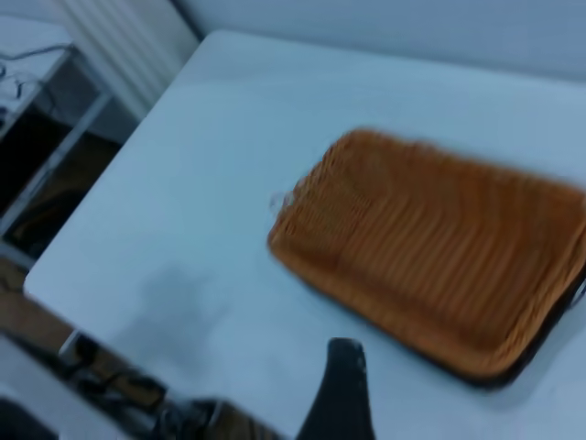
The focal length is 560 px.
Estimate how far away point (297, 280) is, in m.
0.737
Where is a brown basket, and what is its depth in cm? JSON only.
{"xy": [429, 247], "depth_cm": 67.5}
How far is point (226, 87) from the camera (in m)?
1.004
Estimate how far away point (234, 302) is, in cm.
75.8
